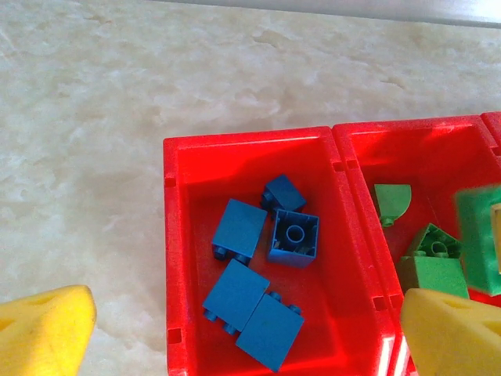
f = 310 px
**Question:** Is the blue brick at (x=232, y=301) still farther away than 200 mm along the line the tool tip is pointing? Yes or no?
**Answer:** No

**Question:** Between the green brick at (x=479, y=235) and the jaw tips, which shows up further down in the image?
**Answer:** The jaw tips

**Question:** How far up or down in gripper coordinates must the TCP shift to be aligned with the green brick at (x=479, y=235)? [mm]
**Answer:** Down 32 mm

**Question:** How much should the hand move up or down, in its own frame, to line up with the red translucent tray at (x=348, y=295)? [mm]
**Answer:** Down 76 mm

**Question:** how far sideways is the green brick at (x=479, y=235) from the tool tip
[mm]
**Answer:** Right 138 mm

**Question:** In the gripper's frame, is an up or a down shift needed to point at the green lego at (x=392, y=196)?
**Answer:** Down

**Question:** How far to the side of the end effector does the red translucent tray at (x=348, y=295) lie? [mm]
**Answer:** Right 66 mm

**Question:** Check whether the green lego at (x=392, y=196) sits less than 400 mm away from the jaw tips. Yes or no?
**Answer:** Yes

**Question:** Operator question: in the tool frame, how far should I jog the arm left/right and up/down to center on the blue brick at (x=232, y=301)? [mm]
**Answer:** Left 10 mm, down 87 mm

